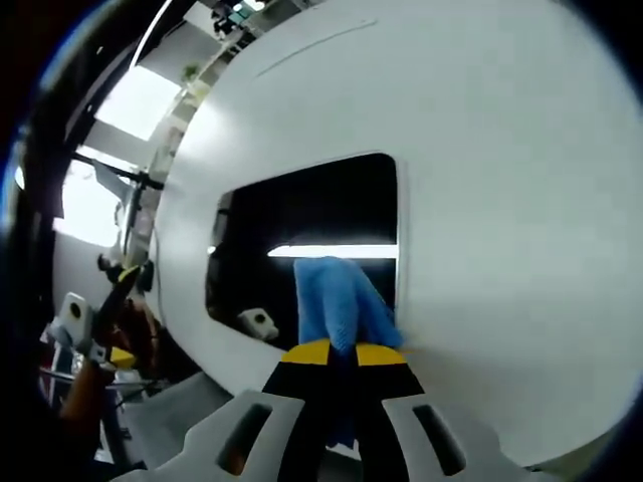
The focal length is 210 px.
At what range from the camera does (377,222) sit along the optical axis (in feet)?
0.46

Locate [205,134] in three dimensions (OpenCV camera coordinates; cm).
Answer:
(-31.6, -28.0, 41.0)

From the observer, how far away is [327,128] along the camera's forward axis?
7.46 inches

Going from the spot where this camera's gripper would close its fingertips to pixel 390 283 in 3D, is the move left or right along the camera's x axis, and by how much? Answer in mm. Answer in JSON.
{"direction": "right", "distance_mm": 25}

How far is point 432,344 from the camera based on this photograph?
0.363 feet

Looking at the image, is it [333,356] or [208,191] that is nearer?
[333,356]

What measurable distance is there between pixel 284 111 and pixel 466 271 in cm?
27.2

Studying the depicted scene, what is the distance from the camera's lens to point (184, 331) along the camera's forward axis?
0.28 metres

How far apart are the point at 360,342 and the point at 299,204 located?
0.400 feet

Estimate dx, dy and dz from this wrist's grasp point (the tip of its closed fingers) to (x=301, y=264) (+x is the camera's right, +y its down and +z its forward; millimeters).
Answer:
(-29, -44, 2)

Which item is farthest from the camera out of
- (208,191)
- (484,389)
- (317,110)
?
(208,191)

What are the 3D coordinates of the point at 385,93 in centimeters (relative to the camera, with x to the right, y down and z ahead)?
(5.2, -14.8, 16.3)

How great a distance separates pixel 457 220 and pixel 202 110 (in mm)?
834

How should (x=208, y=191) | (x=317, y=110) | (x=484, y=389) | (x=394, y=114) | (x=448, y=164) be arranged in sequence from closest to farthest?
(x=484, y=389) < (x=448, y=164) < (x=394, y=114) < (x=317, y=110) < (x=208, y=191)

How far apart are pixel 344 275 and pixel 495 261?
0.312 feet

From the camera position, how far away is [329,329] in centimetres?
10.7

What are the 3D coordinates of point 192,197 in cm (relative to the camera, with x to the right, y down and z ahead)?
(-26.9, -9.3, 33.9)

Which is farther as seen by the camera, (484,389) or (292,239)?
(292,239)

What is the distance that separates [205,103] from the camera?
1.838 ft

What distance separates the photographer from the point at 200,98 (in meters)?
2.83

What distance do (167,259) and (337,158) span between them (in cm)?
43.1

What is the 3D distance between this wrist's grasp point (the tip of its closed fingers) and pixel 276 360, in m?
0.09

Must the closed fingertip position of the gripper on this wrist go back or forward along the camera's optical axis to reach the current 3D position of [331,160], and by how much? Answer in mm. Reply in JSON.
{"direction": "forward", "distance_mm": 44}

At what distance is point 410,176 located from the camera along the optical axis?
138 mm

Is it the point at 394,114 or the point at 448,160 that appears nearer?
the point at 448,160

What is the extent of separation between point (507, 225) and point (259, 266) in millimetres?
201

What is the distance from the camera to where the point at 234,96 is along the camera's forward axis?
1.242ft
